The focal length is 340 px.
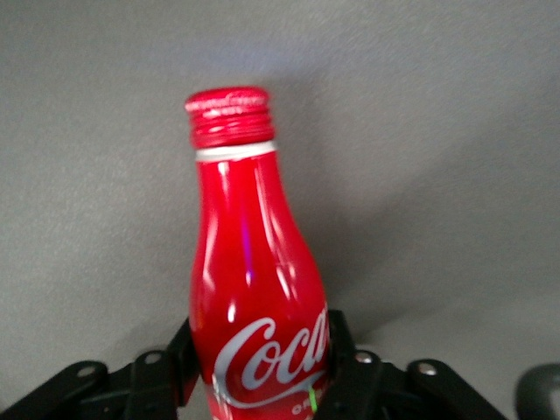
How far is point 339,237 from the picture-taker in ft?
0.480

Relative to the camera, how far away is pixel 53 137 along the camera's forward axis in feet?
0.454

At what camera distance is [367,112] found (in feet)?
0.438

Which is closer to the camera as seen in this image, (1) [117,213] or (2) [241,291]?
(2) [241,291]

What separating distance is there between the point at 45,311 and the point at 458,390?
0.173 metres

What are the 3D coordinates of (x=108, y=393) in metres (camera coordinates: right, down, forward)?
(-0.051, 0.054, 0.098)

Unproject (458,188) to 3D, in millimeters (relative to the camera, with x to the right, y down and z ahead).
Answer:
(73, -9, 139)

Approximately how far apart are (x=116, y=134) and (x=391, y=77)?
11.2 centimetres

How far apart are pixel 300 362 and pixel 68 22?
0.153 metres

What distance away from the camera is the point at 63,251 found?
150mm

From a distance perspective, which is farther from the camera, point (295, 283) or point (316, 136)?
point (316, 136)

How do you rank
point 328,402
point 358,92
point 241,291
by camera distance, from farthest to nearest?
point 358,92 > point 241,291 > point 328,402

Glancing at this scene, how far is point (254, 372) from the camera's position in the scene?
111 millimetres

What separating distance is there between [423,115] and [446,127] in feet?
0.036

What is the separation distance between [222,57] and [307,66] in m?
0.033

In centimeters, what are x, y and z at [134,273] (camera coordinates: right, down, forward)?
(-6.7, 2.8, 15.1)

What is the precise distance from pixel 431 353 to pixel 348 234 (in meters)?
0.072

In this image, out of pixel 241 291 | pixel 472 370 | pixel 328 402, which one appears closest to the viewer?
pixel 328 402

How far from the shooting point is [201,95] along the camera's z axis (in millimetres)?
109

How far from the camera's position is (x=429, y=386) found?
90mm

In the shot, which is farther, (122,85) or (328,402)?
(122,85)

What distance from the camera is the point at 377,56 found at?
0.422 feet

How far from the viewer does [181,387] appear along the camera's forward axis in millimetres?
116
